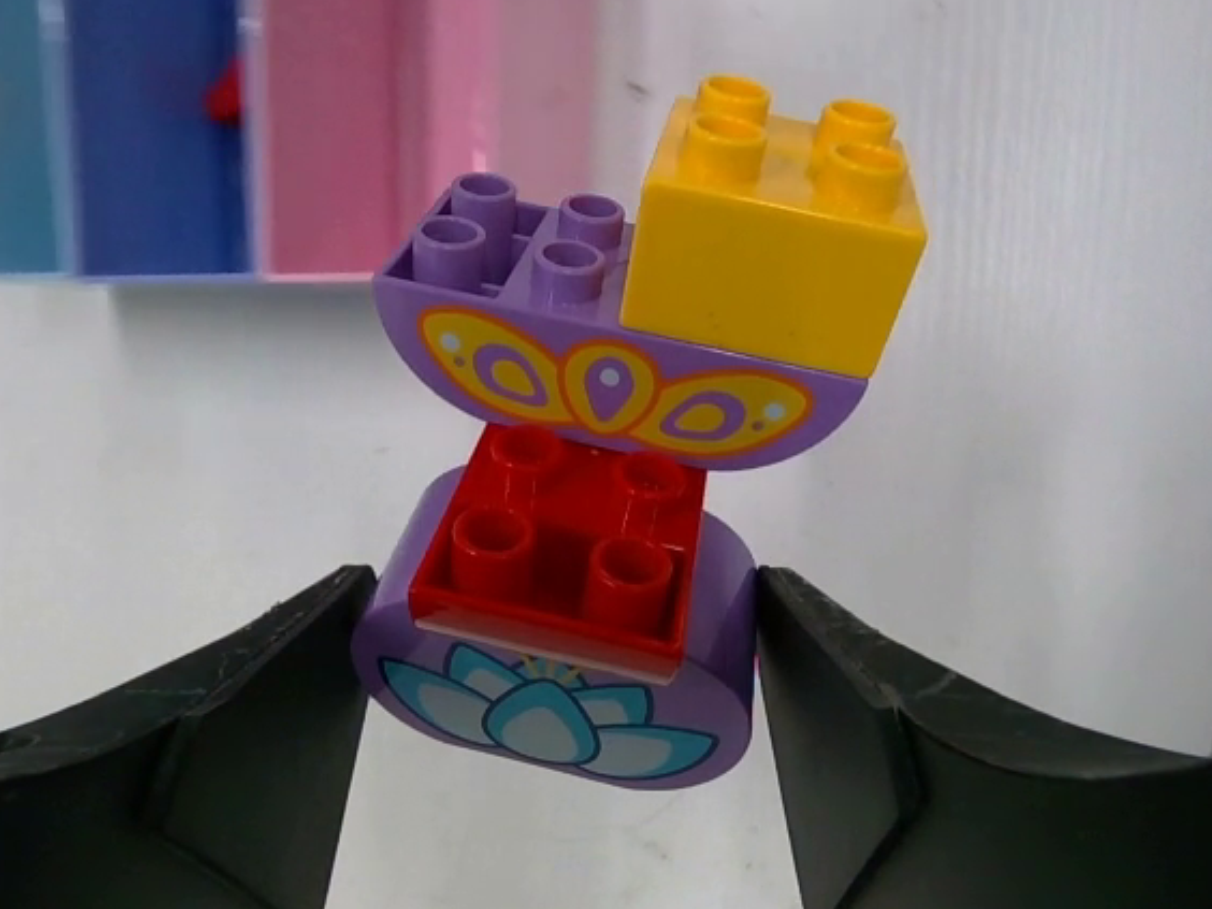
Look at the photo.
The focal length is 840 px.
the yellow brick breadth	3.1 cm
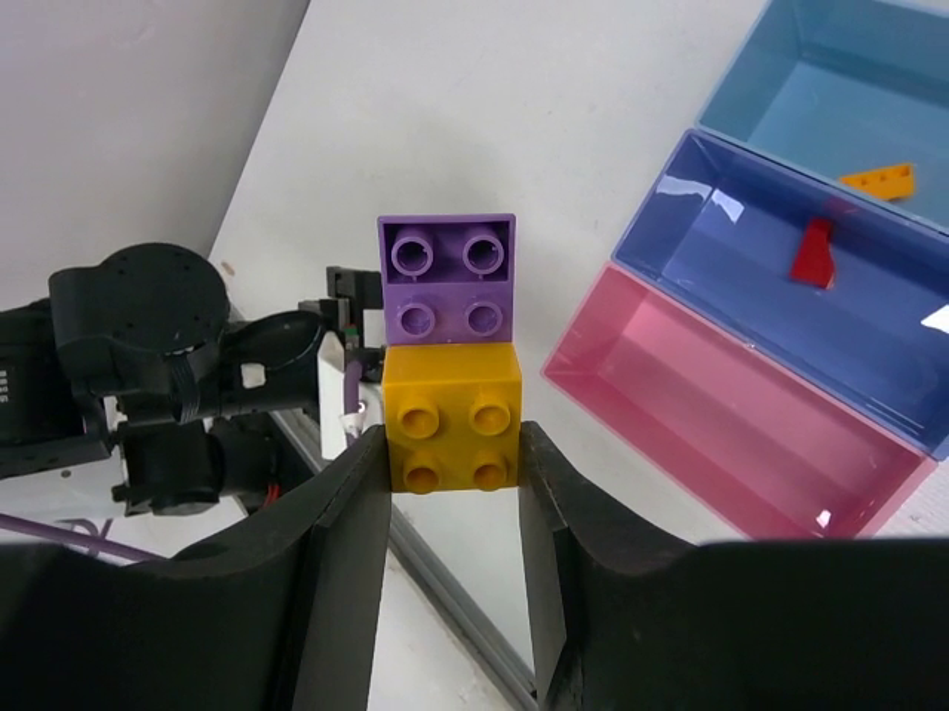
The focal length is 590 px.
the purple brick at 447,262 breadth	3.1 cm
